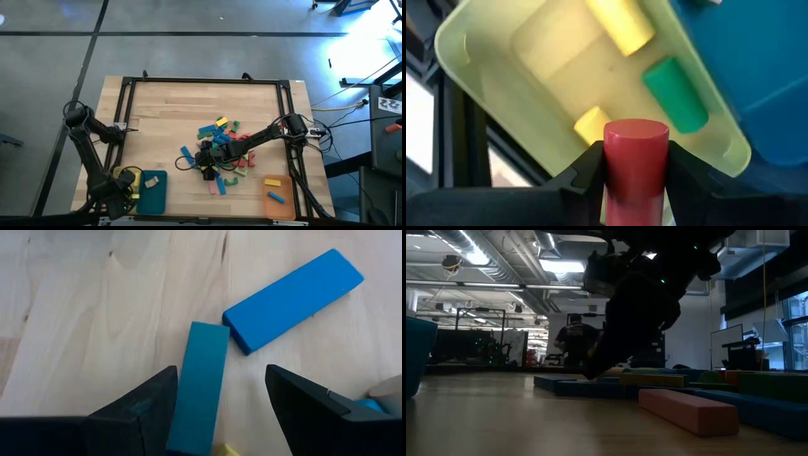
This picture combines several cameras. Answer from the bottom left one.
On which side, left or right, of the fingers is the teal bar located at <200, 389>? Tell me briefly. To line up with the teal bar located at <200, 389>, the gripper must shift left.
